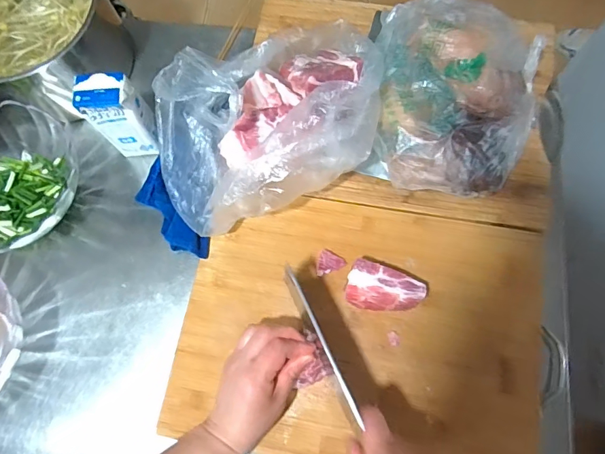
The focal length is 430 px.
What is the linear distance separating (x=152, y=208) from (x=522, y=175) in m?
0.474

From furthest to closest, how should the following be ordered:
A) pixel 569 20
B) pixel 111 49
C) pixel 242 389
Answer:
1. pixel 569 20
2. pixel 111 49
3. pixel 242 389

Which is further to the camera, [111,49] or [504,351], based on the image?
[111,49]

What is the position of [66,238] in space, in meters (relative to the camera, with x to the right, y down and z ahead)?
(-0.312, 0.016, 0.574)

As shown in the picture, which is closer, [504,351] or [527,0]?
[504,351]

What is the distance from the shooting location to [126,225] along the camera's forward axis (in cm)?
57.1

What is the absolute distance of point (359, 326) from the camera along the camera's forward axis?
492 millimetres

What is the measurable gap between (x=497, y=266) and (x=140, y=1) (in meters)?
1.806

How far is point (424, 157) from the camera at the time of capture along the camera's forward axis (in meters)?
0.479

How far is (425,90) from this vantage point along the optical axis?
489 millimetres

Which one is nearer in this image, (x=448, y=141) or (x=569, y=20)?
(x=448, y=141)

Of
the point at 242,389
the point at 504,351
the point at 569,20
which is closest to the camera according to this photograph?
the point at 242,389

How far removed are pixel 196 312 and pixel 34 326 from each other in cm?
20.7

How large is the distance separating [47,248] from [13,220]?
5.2 cm

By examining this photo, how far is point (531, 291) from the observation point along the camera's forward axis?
0.495 meters

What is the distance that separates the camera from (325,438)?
461mm

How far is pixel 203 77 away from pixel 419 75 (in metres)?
0.238

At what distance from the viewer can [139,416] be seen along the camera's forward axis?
484mm

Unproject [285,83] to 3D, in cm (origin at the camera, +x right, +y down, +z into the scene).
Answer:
(-2.2, -18.3, 55.4)

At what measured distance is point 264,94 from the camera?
0.523 meters

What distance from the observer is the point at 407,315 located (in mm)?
491

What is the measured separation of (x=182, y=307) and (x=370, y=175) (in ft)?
0.929

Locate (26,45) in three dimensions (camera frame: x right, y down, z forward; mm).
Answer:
(-372, -245, 585)
